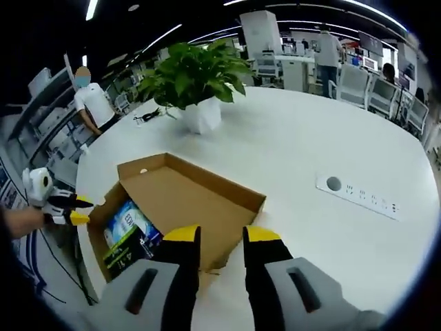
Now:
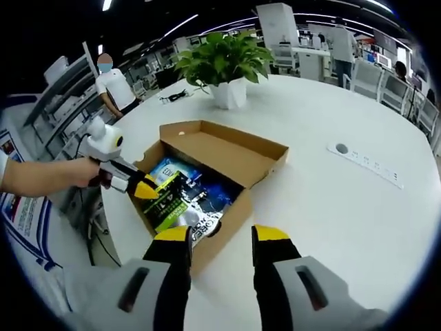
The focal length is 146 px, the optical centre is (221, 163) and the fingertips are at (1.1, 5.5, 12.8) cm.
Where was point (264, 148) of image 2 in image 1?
[237, 196]
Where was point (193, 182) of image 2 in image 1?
[150, 242]
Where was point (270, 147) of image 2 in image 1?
[245, 196]
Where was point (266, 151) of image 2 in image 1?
[240, 199]
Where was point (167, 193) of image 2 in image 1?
[126, 250]
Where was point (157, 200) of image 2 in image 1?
[118, 256]
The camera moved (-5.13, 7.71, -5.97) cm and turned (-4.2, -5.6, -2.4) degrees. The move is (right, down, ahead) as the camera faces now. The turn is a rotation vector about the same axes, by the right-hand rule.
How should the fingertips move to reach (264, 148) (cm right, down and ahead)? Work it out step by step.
In image 1: (237, 196)
Lens distortion: small
With the camera's turn undone = (237, 196) rotated by (4.2, 5.6, 2.4) degrees = (250, 186)
Parallax in y = 186 - 148 = 38 px
Pixels from centre = 186 - 163 = 23 px
Depth = (focal length × move down - pixels from centre × move ahead) / parallax = (146 × 7.71 - 23 × (-5.97)) / 38 = (1125.66 - (-137.31)) / 38 = 1262.97 / 38 = 33.2 cm
Right of the camera ≈ 10.1 cm
Down from the camera ≈ -3.5 cm
Offset = (right, down, depth) - fingertips = (10.1, -3.5, 33.2) - (1.1, 5.5, 12.8) = (9.0, -9.0, 20.4) cm
Between the fingers? no
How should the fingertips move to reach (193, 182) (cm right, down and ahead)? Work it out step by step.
In image 1: (150, 242)
Lens distortion: too large to triangulate
Estimated depth ≈ 28.0 cm
Right of the camera = (x - centre x) × depth / focal length = (193 - 221) × 28.0 / 146 = -5.4 cm
Down from the camera = (y - centre y) × depth / focal length = (182 - 163) × 28.0 / 146 = 3.6 cm
Offset = (right, down, depth) - fingertips = (-5.4, 3.6, 28.0) - (1.1, 5.5, 12.8) = (-6.5, -1.9, 15.2) cm
Between the fingers? no
